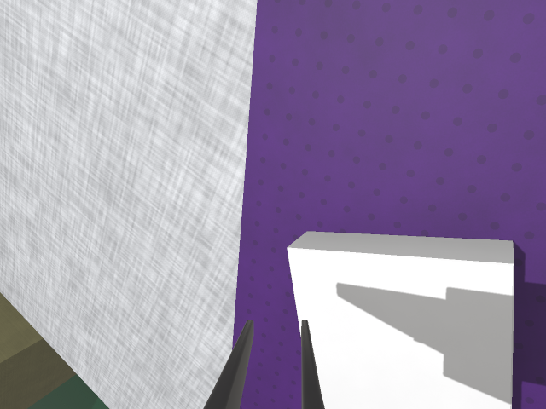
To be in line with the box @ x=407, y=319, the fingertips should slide 0.078 m to the right.
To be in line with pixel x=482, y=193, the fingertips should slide 0.119 m to the right.
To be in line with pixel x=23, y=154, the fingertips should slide 0.325 m to the left.
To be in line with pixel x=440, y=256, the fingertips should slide 0.091 m to the right.
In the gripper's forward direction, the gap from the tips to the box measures 0.046 m.
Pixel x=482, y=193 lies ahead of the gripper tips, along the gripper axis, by 0.050 m.
